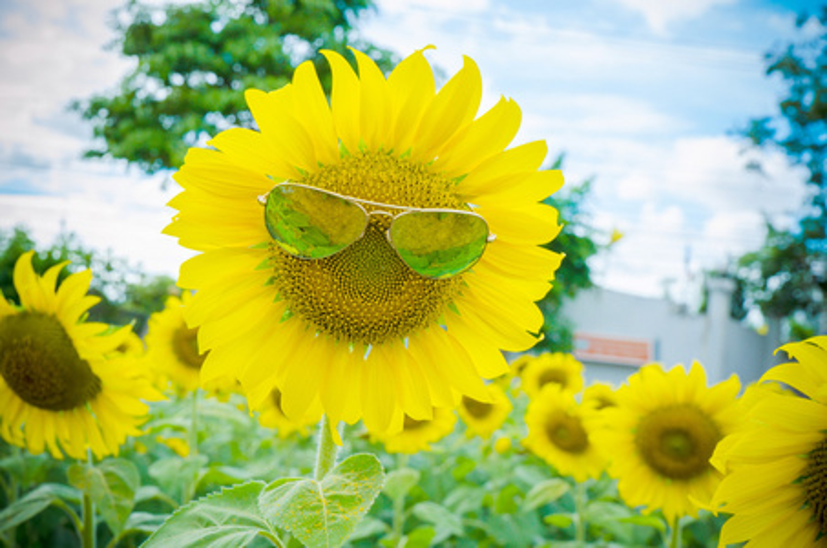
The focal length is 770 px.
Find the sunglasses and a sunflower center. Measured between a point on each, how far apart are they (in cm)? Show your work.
Sunglasses: pixel (351, 218), depth ≈ 47.6 cm
Sunflower center: pixel (369, 262), depth ≈ 52.0 cm
Gap across the image ≈ 2.8 cm
Depth gap = 52.0 - 47.6 = 4.4 cm
Total distance = sqrt(gap across the image^2 + depth gap^2) = sqrt(2.8^2 + 4.4^2) = 5.2 cm
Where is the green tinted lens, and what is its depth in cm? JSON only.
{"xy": [313, 221], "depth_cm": 47.3}
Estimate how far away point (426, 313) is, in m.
0.525
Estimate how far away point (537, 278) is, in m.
0.502
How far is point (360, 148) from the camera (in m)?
0.507
